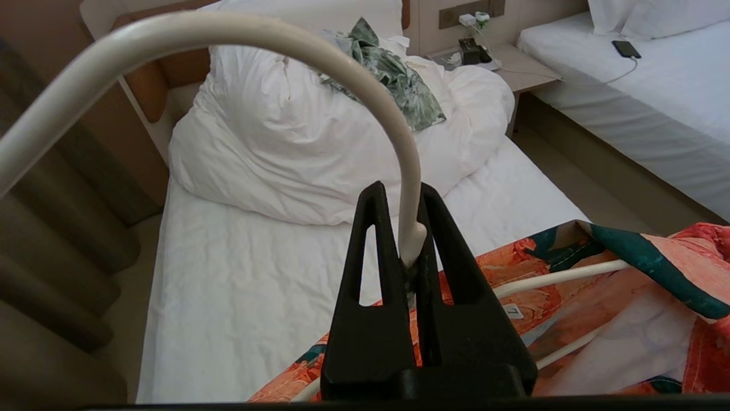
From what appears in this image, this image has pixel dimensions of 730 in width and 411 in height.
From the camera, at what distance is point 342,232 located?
106.0 cm

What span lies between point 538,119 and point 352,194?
160.8 centimetres

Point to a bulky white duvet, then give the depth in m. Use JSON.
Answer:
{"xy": [286, 143], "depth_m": 0.964}

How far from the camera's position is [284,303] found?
0.914 meters

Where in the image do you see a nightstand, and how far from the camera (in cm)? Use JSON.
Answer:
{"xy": [513, 63], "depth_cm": 186.8}

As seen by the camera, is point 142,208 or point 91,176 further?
point 142,208

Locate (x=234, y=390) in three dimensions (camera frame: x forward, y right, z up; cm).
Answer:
(77.4, -27.4, -37.2)

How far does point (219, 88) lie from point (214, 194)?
32.3cm

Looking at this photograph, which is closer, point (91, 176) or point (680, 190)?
point (680, 190)

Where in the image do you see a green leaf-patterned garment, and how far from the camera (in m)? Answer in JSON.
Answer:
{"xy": [398, 79], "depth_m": 0.982}

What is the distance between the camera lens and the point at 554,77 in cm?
172.6

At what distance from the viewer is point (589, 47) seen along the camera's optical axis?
1.718 meters

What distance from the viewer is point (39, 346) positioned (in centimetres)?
104.7

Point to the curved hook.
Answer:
(342,57)

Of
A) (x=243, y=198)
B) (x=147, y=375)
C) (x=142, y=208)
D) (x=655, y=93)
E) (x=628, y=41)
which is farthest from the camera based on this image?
(x=142, y=208)

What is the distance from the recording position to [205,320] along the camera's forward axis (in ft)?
2.951

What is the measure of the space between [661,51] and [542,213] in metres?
1.206

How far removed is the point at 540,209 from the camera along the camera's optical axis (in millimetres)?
1029

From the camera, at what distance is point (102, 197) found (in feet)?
5.791

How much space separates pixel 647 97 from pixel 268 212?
1446 mm

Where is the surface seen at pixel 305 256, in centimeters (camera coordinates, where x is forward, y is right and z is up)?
(101.6, -16.1, -11.9)
